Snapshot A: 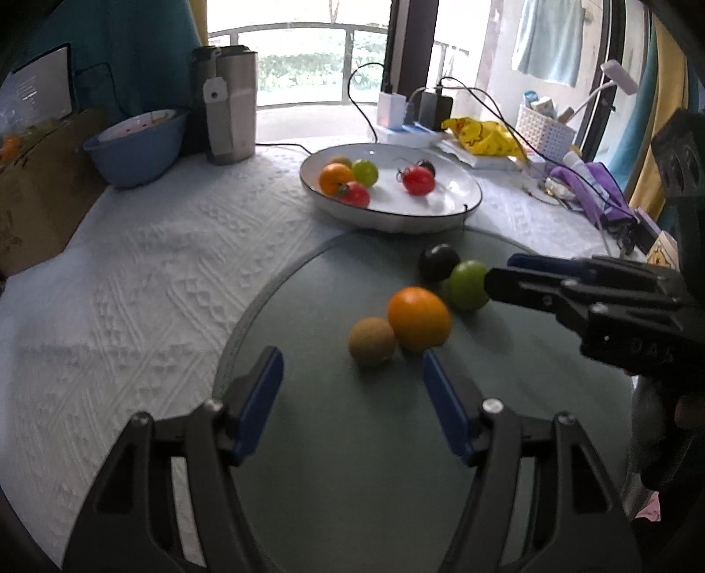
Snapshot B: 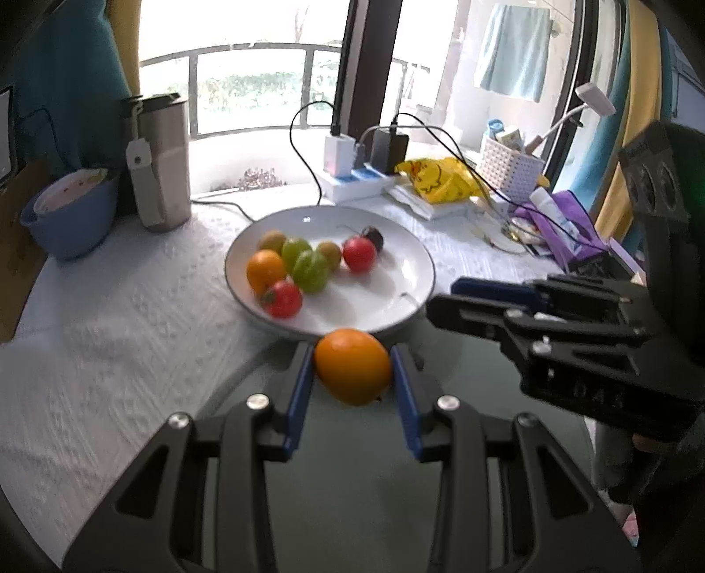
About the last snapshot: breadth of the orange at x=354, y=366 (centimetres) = 3.5
